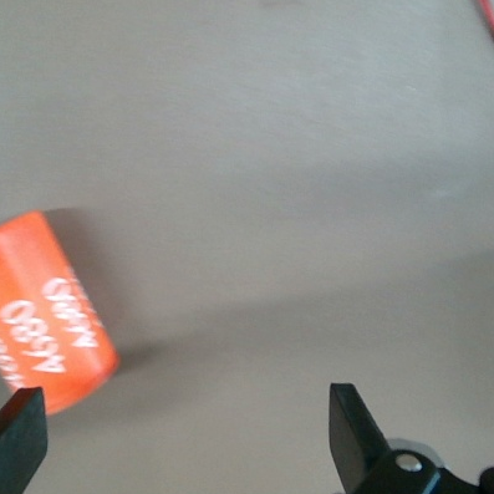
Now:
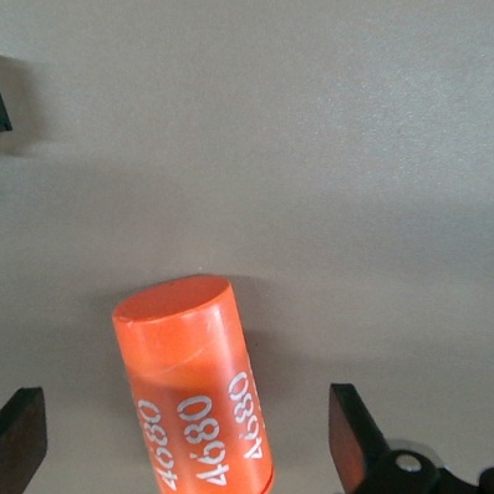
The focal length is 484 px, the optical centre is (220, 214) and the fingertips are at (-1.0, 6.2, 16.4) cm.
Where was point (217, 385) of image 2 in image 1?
[29, 289]
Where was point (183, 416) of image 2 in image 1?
[7, 320]
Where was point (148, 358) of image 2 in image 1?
out of view
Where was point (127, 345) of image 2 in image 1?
out of view
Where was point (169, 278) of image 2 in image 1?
out of view
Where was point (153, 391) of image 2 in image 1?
out of view
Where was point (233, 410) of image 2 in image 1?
[52, 308]
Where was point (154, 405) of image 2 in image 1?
out of view
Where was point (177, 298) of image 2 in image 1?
out of view
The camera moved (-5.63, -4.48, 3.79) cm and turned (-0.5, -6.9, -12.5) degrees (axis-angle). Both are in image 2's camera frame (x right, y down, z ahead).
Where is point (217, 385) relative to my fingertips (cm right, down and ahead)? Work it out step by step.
Match in image 1: (29, 289)
Lens distortion: small
With the camera's turn undone = (29, 289) rotated by (0.5, 6.9, 12.5) degrees = (83, 247)
Parallax in y = 247 − 385 = -138 px
Pixels from centre = 247 − 214 = 33 px
Depth = (focal length × move down − pixels from centre × move ahead) / parallax = (484 × (-4.48) − 33 × 3.79) / (-138) = (-2168.32 − 125.07) / (-138) = -2293.39 / (-138) = 16.6 cm
Right of the camera = (x − centre x) × depth / focal length = (217 − 220) × 16.6 / 484 = -0.1 cm
Down from the camera = (y − centre y) × depth / focal length = (385 − 214) × 16.6 / 484 = 5.9 cm
Offset = (right, down, depth) − fingertips = (-0.1, 5.9, 16.6) − (-1.0, 6.2, 16.4) = (0.9, -0.3, 0.2) cm
Would closing now pinch that exact spot? yes
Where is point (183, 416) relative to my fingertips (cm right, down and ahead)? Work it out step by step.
Match in image 1: (7, 320)
Lens distortion: small
With the camera's turn undone = (7, 320) rotated by (0.5, 6.9, 12.5) degrees = (57, 271)
Parallax in y = 271 − 416 = -145 px
Pixels from centre = 271 − 214 = 57 px
Depth = (focal length × move down − pixels from centre × move ahead) / parallax = (484 × (-4.48) − 57 × 3.79) / (-145) = (-2168.32 − 216.03) / (-145) = -2384.35 / (-145) = 16.4 cm
Right of the camera = (x − centre x) × depth / focal length = (183 − 220) × 16.4 / 484 = -1.3 cm
Down from the camera = (y − centre y) × depth / focal length = (416 − 214) × 16.4 / 484 = 6.8 cm
Offset = (right, down, depth) − fingertips = (-1.3, 6.8, 16.4) − (-1.0, 6.2, 16.4) = (-0.3, 0.6, 0.0) cm
Would closing now pinch that exact spot? yes
